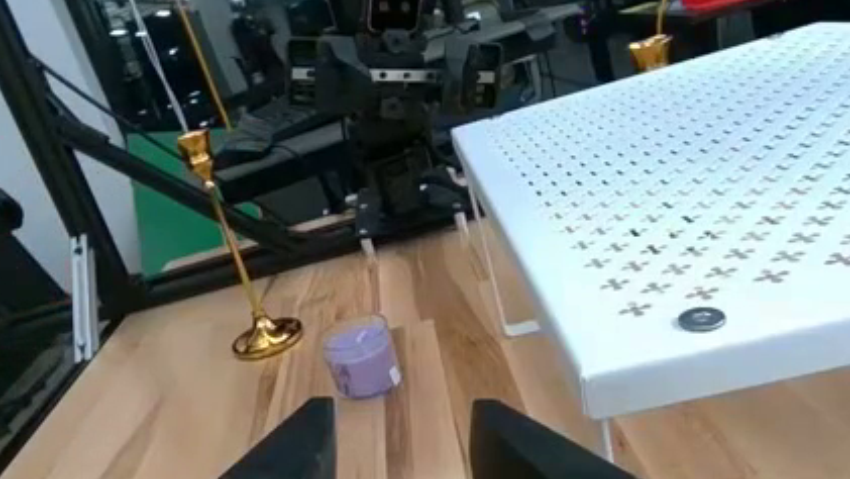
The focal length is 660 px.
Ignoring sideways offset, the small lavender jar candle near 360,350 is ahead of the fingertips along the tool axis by 32 cm.
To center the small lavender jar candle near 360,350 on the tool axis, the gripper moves 1 cm to the left and 13 cm down.
